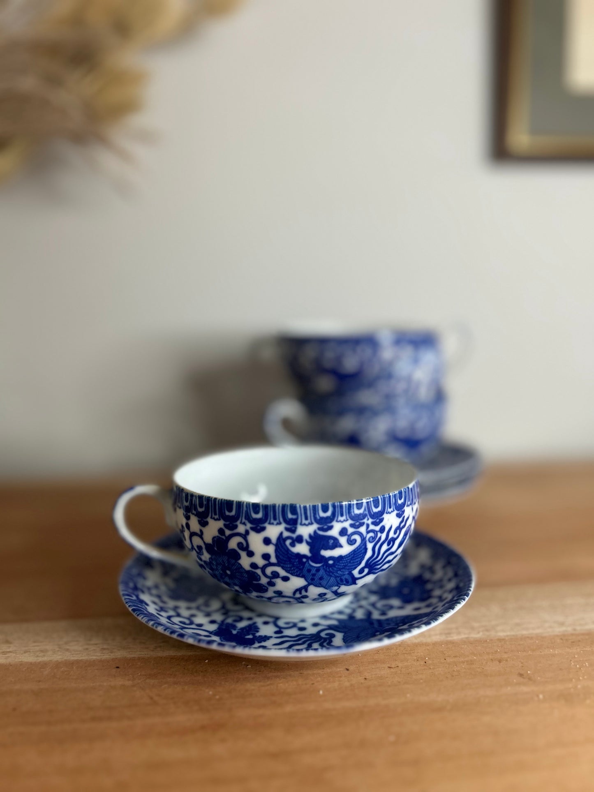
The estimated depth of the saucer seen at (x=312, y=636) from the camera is 36 centimeters.
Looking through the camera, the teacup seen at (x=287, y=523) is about 34 centimeters away.
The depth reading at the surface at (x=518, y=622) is 38 centimeters.
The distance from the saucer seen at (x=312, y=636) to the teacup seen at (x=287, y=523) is 5 centimeters.
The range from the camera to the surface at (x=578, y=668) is 35 centimeters.
